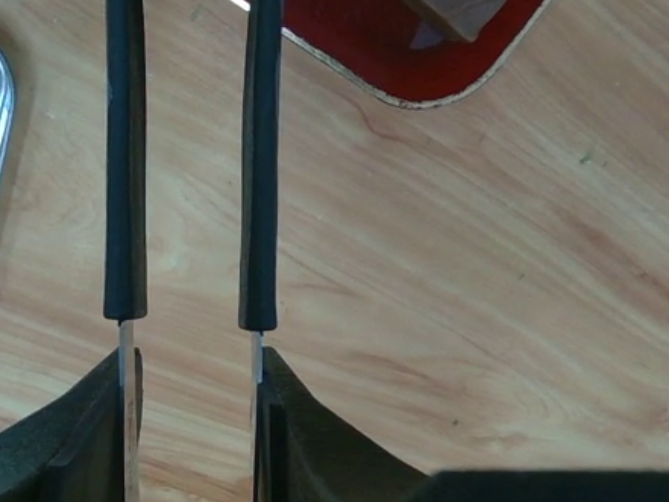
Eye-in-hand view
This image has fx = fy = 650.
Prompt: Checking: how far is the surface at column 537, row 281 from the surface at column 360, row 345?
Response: 8.1 cm

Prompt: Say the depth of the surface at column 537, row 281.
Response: 30.0 cm

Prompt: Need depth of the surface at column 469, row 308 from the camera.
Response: 29.7 cm

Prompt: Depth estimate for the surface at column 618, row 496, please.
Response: 3.6 cm

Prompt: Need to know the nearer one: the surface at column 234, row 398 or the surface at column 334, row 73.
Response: the surface at column 334, row 73

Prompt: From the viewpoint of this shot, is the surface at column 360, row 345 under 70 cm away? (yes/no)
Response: yes

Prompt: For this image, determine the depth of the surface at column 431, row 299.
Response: 28.9 cm

